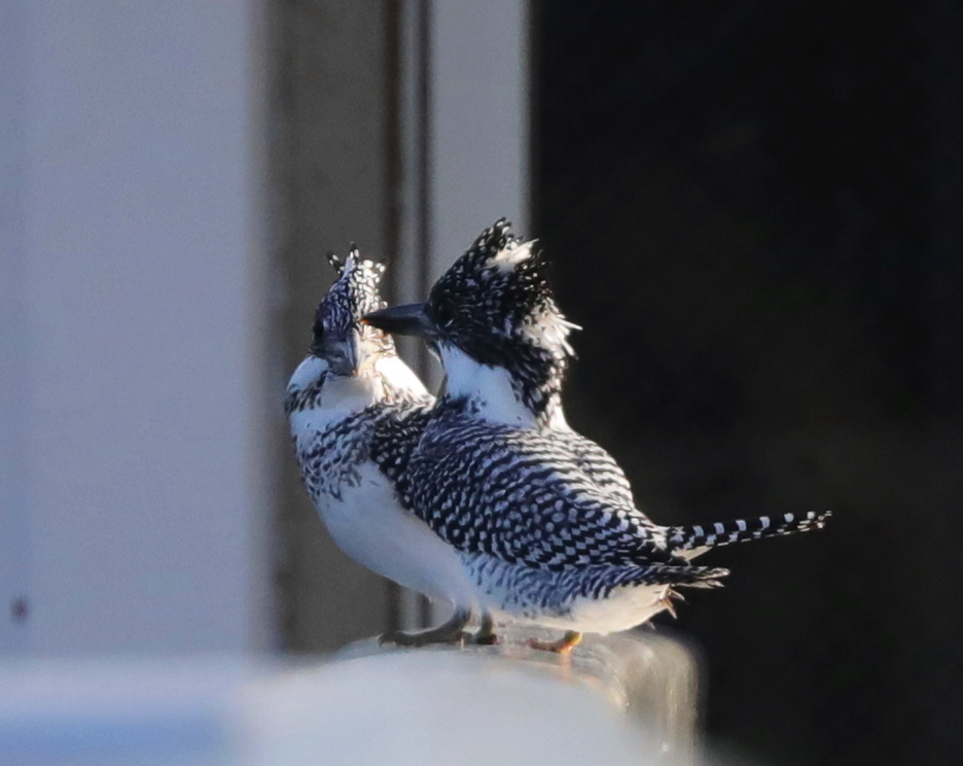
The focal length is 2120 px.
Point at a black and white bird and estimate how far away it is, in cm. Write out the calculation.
Position in the image: (537, 466)
Edge pixels: (438, 281), (628, 627)
Apparent size = √((628 - 438)² + (627 - 281)²) = 395 px
Physical size ≈ 27.5 cm
Depth = focal length × physical size / apparent size = 2120 × 27.5 / 395 = 147.6 cm
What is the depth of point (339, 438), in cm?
154.9
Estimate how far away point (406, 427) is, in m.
1.557
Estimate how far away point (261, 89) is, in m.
2.027
